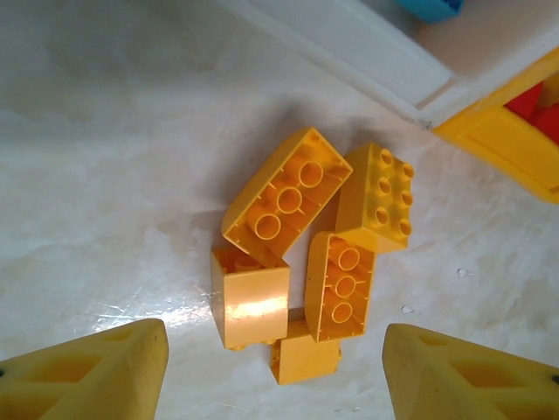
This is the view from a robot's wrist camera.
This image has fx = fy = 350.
(1) Of pixel [272, 339] and pixel [74, 126], which is a longer way from the camera?
Solution: pixel [272, 339]
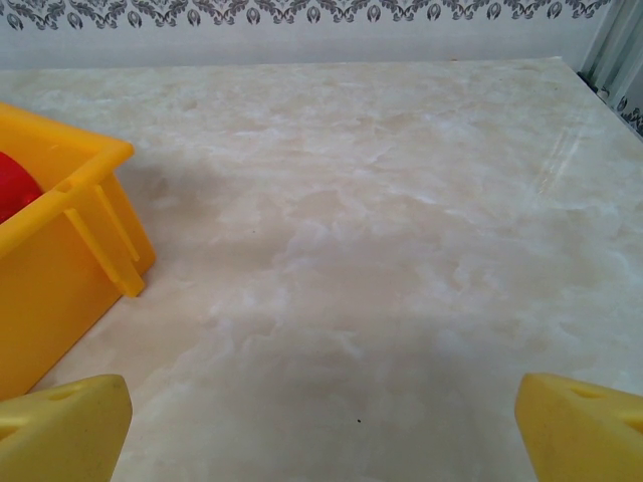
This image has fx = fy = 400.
(2) Of pixel [414, 43] and pixel [540, 441], which is a longer way from the camera?
Solution: pixel [414, 43]
